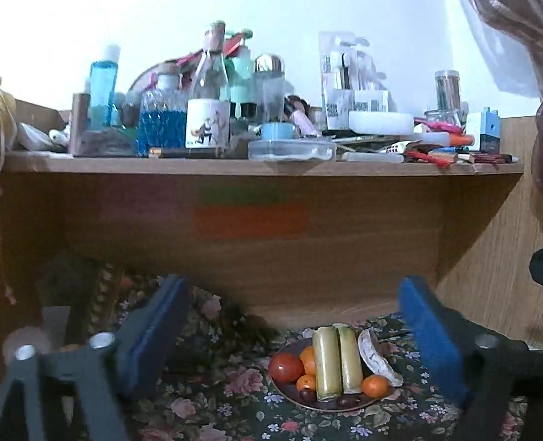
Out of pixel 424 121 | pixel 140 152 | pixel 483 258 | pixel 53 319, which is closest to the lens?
pixel 140 152

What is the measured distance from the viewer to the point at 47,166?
0.867ft

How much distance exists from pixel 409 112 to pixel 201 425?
2.197ft

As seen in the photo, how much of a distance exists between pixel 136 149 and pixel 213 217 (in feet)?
0.737

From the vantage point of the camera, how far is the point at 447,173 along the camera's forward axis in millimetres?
343

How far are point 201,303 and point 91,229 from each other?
244mm

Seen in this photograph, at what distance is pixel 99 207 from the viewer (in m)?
0.484

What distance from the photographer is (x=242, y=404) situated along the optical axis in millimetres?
381

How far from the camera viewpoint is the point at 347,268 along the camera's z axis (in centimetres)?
58.7

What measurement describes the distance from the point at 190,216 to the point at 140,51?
31.5 centimetres

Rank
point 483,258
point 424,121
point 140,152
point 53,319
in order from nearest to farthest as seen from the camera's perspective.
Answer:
point 140,152
point 53,319
point 424,121
point 483,258

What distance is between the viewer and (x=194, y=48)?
466 mm

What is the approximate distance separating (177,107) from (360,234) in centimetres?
41.1

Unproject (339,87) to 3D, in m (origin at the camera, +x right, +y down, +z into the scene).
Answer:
(0.113, -0.221, 0.464)

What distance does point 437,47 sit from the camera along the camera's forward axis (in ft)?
1.763

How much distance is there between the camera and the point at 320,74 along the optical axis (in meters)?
0.463

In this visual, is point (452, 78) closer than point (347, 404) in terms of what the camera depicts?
No

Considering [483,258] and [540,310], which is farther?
[483,258]

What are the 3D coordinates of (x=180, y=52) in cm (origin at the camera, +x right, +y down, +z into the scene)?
(-16.8, -29.3, 46.3)

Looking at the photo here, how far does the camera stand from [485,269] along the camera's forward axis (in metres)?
0.470

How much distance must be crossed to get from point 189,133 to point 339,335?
0.344 m

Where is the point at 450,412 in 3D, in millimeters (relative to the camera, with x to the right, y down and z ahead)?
(237, 273, 304)

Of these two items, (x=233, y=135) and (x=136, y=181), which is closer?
(x=233, y=135)
